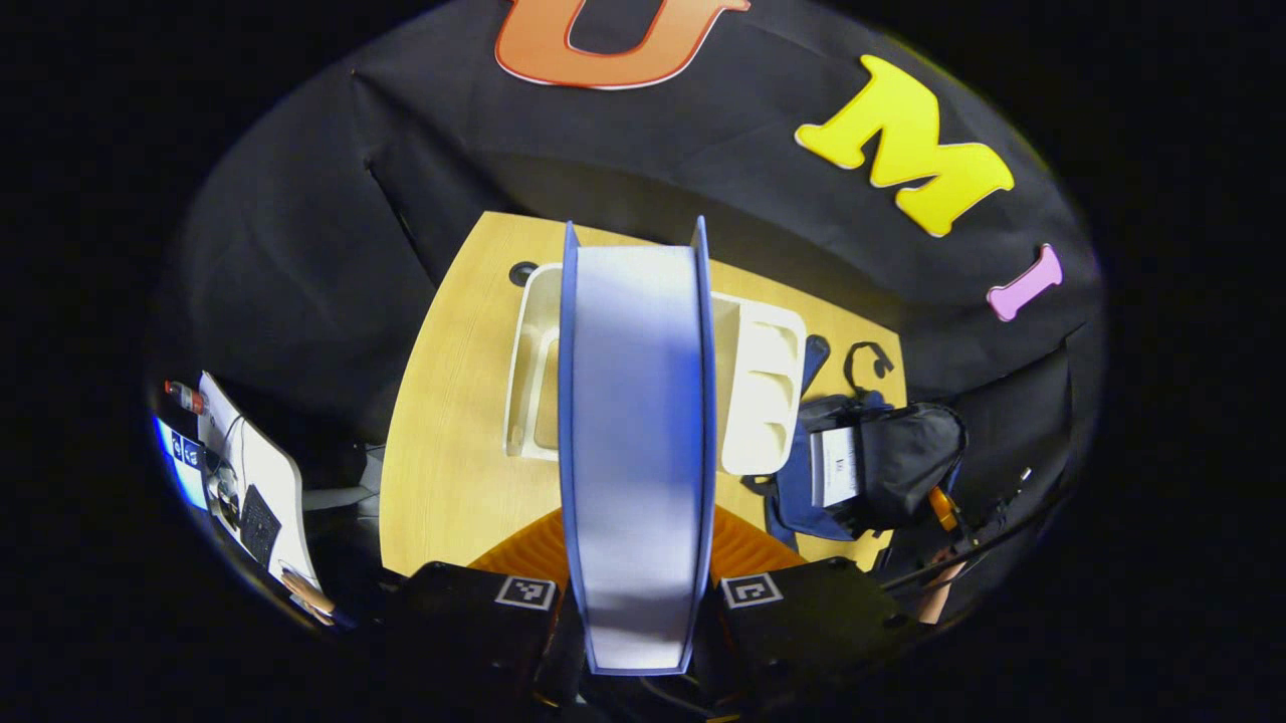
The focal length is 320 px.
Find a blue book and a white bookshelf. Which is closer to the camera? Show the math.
Blue book: pixel (637, 452), depth: about 9.1 cm
White bookshelf: pixel (764, 392), depth: about 38.3 cm
Depths: 9.1 < 38.3
Closer: blue book
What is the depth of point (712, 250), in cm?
58.7
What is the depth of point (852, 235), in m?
0.428
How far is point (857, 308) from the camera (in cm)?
65.0
